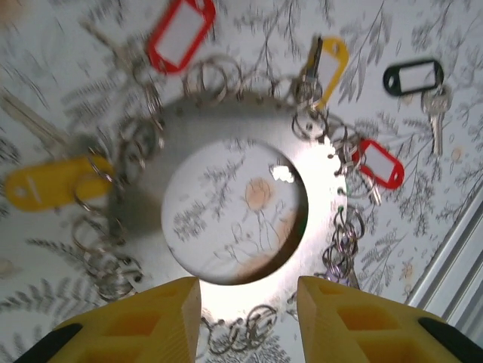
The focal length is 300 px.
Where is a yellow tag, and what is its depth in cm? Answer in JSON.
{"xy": [334, 57], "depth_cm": 18.4}
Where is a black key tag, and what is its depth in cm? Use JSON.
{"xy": [413, 77], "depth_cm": 20.2}
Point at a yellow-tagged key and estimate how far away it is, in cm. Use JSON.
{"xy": [38, 188], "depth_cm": 14.2}
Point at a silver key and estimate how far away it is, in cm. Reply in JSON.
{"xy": [435, 103], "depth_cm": 21.1}
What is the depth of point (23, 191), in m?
0.142
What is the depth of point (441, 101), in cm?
21.3
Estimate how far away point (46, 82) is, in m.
0.140
